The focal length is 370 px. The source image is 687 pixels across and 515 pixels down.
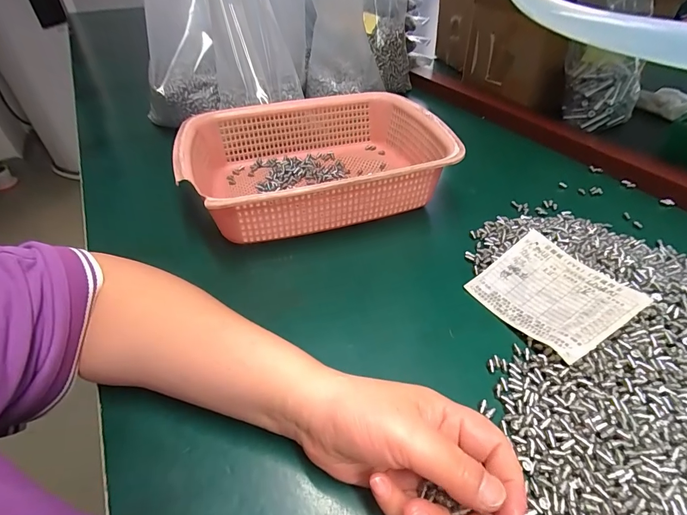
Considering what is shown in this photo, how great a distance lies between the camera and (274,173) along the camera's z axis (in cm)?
50.8

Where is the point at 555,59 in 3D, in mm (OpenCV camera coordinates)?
(317, -296, 559)

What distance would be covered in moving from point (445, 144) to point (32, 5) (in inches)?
92.98

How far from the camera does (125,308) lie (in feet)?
0.838

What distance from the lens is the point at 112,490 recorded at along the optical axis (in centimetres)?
22.8

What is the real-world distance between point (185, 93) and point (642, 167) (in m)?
0.640

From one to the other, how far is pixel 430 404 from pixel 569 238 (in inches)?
10.22

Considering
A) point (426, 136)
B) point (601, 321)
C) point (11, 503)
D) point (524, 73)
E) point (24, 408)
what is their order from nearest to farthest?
point (11, 503), point (24, 408), point (601, 321), point (426, 136), point (524, 73)

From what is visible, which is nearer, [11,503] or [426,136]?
[11,503]

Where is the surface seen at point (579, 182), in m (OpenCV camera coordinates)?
(0.293, -0.094, 0.464)

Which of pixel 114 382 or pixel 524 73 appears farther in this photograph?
pixel 524 73

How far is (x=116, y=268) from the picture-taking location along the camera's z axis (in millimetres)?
286

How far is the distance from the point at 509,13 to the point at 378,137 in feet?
0.897

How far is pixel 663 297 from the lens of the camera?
11.83 inches

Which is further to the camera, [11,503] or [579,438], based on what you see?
[579,438]

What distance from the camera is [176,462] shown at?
0.788 feet

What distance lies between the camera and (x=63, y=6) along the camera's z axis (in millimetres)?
1798

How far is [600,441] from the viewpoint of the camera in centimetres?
23.7

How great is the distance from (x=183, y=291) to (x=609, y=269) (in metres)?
0.355

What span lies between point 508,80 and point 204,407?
0.645m

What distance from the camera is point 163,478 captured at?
0.765 ft

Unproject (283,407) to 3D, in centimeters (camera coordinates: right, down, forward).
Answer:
(-3.5, 8.7, 21.8)

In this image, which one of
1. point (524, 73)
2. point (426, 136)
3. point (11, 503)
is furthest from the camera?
point (524, 73)
